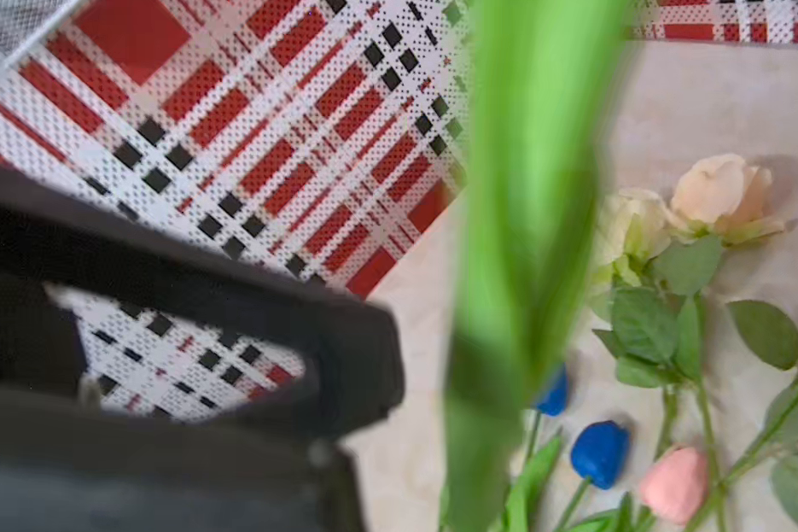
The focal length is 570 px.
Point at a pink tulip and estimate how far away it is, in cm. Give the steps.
Position in the image: (675, 483)
Edges: (655, 514), (701, 450)
Apparent span = √((701 - 655)² + (514 - 450)²) = 79 px
Actual span ≈ 4.5 cm
Distance from the camera = focal length × actual span / apparent span = 570 × 4.5 / 79 = 32.5 cm
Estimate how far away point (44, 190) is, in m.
0.086
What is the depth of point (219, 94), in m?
0.588
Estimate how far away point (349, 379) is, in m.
0.091
